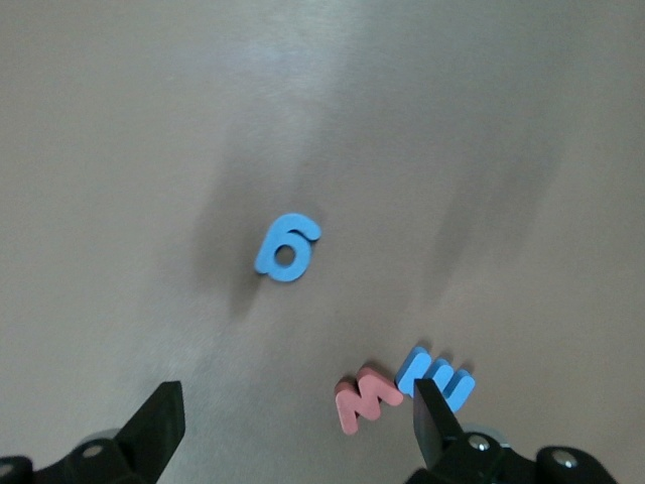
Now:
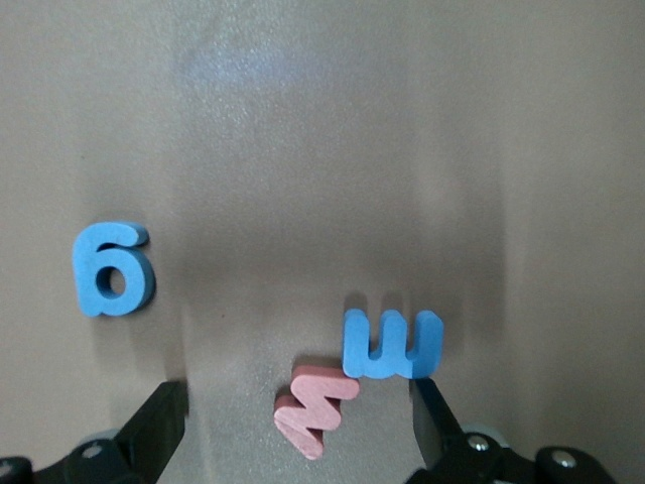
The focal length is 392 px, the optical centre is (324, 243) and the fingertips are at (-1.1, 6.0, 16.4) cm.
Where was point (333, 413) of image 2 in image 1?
[376, 409]
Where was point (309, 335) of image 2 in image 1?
[384, 350]
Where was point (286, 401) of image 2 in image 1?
[348, 387]
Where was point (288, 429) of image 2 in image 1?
[342, 407]
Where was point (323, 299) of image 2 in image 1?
[403, 333]
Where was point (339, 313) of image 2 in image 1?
[410, 346]
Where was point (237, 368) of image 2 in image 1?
[328, 350]
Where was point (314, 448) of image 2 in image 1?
[352, 427]
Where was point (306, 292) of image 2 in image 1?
[397, 322]
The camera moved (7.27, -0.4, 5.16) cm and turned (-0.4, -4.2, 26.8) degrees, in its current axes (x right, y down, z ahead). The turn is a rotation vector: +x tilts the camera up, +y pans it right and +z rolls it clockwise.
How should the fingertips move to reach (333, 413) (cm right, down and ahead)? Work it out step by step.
Match in image 1: (376, 409)
Lens distortion: small
Corrected for the turn = (376, 409) rotated by (0.4, 4.2, -26.8) degrees = (475, 360)
Shift in x = 475 - 333 = 142 px
Pixels from centre = 475 - 324 = 151 px
Depth = (focal length * move right - pixels from centre * move ahead) / shift = (392 * 7.27 - 151 * 5.16) / 142 = (2849.84 - 779.16) / 142 = 2070.68 / 142 = 14.6 cm
Right of the camera = (x - centre x) * depth / focal length = (333 - 324) * 14.6 / 392 = 0.3 cm
Down from the camera = (y - centre y) * depth / focal length = (413 - 243) * 14.6 / 392 = 6.3 cm
Offset = (right, down, depth) - fingertips = (0.3, 6.3, 14.6) - (-1.1, 6.0, 16.4) = (1.4, 0.3, -1.8) cm
Between the fingers? yes
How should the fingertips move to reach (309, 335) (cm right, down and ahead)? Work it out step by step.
Match in image 1: (384, 350)
Lens distortion: small
Corrected for the turn = (384, 350) rotated by (0.4, 4.2, -26.8) degrees = (455, 303)
Shift in x = 455 - 309 = 146 px
Pixels from centre = 455 - 324 = 131 px
Depth = (focal length * move right - pixels from centre * move ahead) / shift = (392 * 7.27 - 131 * 5.16) / 146 = (2849.84 - 675.96) / 146 = 2173.88 / 146 = 14.9 cm
Right of the camera = (x - centre x) * depth / focal length = (309 - 324) * 14.9 / 392 = -0.6 cm
Down from the camera = (y - centre y) * depth / focal length = (335 - 243) * 14.9 / 392 = 3.5 cm
Offset = (right, down, depth) - fingertips = (-0.6, 3.5, 14.9) - (-1.1, 6.0, 16.4) = (0.5, -2.5, -1.5) cm
Between the fingers? no
